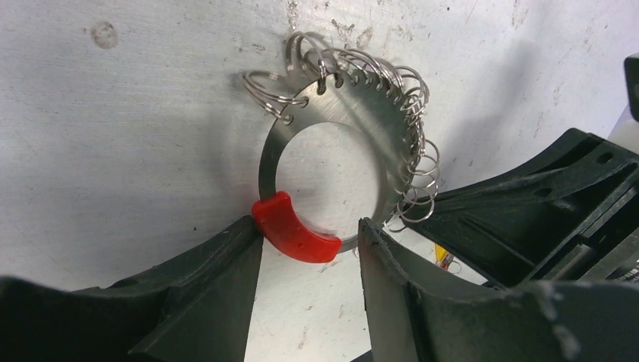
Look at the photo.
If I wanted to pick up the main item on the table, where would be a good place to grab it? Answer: By the red section, clear of the wire loops
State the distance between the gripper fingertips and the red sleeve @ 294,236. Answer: 1.6 centimetres
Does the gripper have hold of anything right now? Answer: Nothing clearly gripped; its fingers are open
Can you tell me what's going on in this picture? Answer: Two dark gripper fingers reach toward a flat metal ring with a red section and many small wire loops, lying on a worn pale surface beside a black object.
